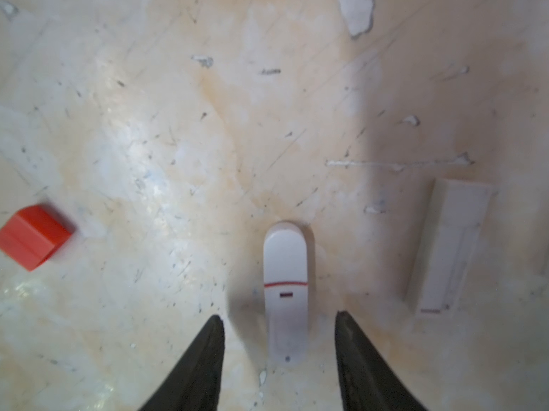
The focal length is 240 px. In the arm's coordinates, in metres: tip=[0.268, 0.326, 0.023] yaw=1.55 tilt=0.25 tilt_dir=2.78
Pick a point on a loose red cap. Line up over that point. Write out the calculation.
Loose red cap: pixel (33, 236)
Spot straight below the gripper: (278, 317)
Gap right in the picture ≈ -0.088 m
Gap up in the picture ≈ 0.036 m
Picture right, in the arm's axes = (cos(yaw), sin(yaw)) = (cos(1.55), sin(1.55)) = (0.021, 1.000)
Picture up, in the arm's axes = (-sin(yaw), cos(yaw)) = (-1.000, 0.021)
Move = gap right × picture right + gap up × picture up = -0.088 × (0.021, 1.000) + 0.036 × (-1.000, 0.021) = (-0.038, -0.087) m
Goal = tip + move = (0.268, 0.326) + (-0.038, -0.087) = (0.230, 0.239) m
Length of the move = √((-0.038)² + (-0.087)²) = 0.095 m
Lined up to begin with (within 0.02 m)? 0.095 ≥ 0.02, so no
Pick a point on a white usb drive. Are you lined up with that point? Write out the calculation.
White usb drive: pixel (285, 258)
Spot straight below the gripper: (278, 317)
Gap right in the picture ≈ 0.002 m
Gap up in the picture ≈ 0.026 m
Picture right, in the arm's axes = (cos(yaw), sin(yaw)) = (cos(1.55), sin(1.55)) = (0.021, 1.000)
Picture up, in the arm's axes = (-sin(yaw), cos(yaw)) = (-1.000, 0.021)
Move = gap right × picture right + gap up × picture up = 0.002 × (0.021, 1.000) + 0.026 × (-1.000, 0.021) = (-0.026, 0.003) m
Goal = tip + move = (0.268, 0.326) + (-0.026, 0.003) = (0.242, 0.329) m
Length of the move = √((-0.026)² + 0.003²) = 0.026 m
Lined up (within 0.02 m)? 0.026 ≥ 0.02, so no
